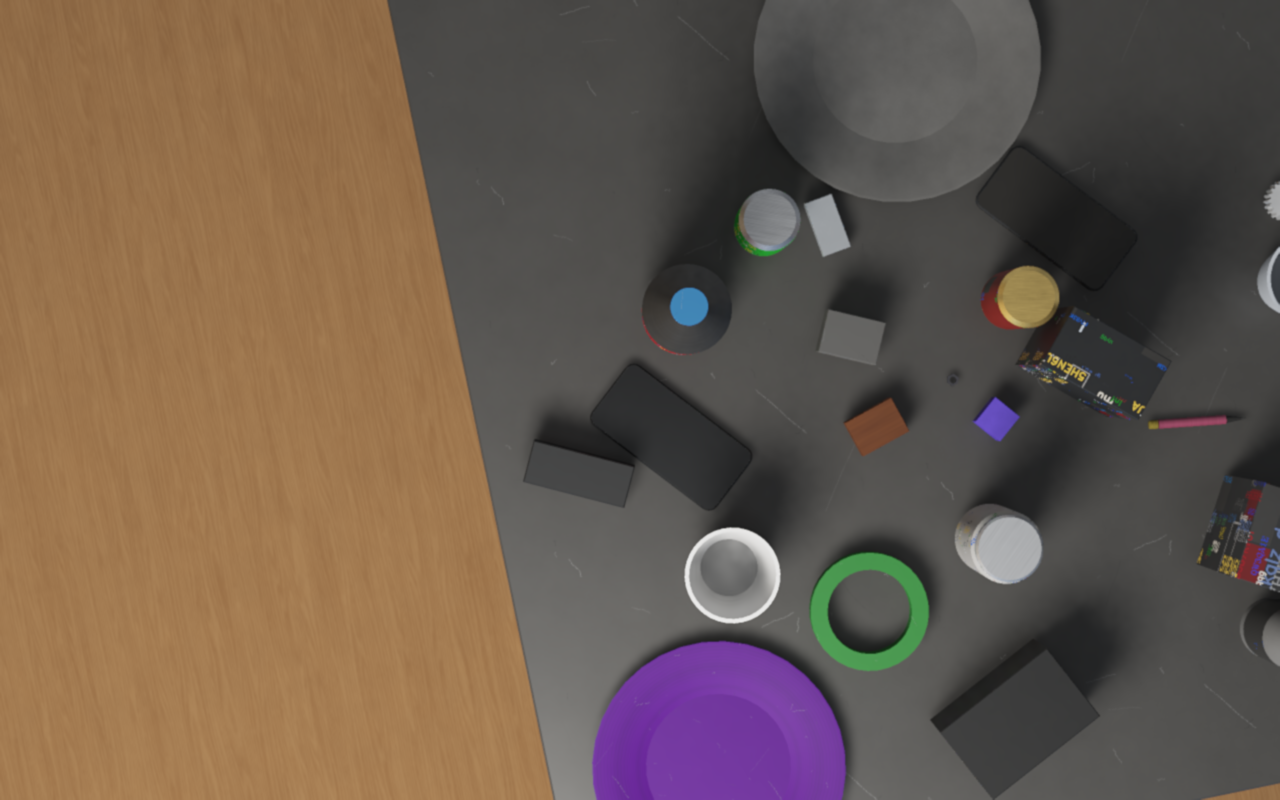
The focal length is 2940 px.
> what is distance of the can @ (767, 222) to the camera
Roughly is fine.
approx. 2.5 m
> Need depth of the block @ (995, 418) from the camera. Roughly is fine.
approx. 2.6 m
> Need to know the nearer one: point (692, 457) or point (369, 510).
point (692, 457)
> Which is nearer in depth, point (294, 792) or point (631, 797)?
point (631, 797)
> nearer the camera? point (276, 773) or point (723, 287)
point (723, 287)
